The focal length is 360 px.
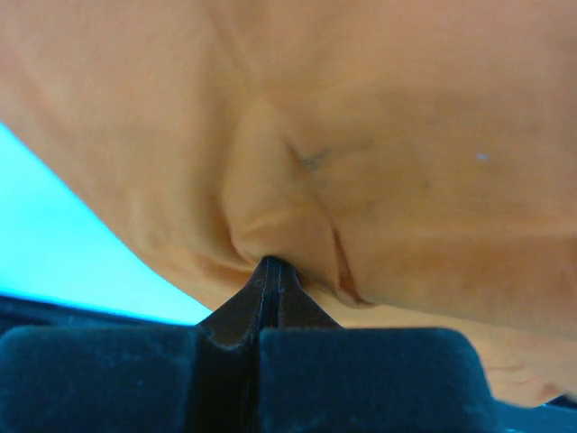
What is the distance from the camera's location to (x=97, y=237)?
177 millimetres

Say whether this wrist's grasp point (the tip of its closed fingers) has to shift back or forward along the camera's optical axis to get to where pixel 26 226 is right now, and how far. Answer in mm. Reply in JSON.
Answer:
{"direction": "forward", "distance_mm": 36}

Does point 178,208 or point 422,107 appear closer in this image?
point 422,107

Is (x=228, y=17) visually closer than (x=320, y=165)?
Yes

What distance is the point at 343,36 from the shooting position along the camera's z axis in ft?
0.31

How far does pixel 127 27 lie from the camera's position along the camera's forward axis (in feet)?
0.35

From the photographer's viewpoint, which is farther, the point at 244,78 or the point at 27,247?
the point at 27,247

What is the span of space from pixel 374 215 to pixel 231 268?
0.07 metres

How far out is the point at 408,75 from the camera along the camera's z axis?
96mm

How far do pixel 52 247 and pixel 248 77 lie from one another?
15.8 centimetres

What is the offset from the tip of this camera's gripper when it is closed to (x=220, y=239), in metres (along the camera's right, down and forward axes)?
(-0.024, -0.011, 0.002)

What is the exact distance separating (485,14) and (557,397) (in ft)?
0.62

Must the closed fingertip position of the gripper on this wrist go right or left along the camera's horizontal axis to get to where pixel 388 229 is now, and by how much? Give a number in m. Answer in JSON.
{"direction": "right", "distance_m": 0.042}

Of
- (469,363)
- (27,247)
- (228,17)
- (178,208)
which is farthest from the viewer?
(27,247)

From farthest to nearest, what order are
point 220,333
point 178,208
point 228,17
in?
1. point 178,208
2. point 228,17
3. point 220,333

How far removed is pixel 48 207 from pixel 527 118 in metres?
0.20

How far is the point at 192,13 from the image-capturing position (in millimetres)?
100

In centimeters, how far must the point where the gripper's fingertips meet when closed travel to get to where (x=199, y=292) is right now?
5.3

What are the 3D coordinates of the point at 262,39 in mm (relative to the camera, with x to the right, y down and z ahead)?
(-8, -51, 101)

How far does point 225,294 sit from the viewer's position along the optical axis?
169 mm

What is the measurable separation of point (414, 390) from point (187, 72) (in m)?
0.11

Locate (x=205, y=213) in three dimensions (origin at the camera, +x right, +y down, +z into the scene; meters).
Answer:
(-0.035, -0.002, 0.144)

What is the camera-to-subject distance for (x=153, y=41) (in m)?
0.11

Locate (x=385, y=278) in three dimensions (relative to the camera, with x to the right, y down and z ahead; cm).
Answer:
(3.6, 2.3, 13.7)

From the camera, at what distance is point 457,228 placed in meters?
0.12

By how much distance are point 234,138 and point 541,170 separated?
9.6cm

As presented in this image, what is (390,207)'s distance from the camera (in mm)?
126
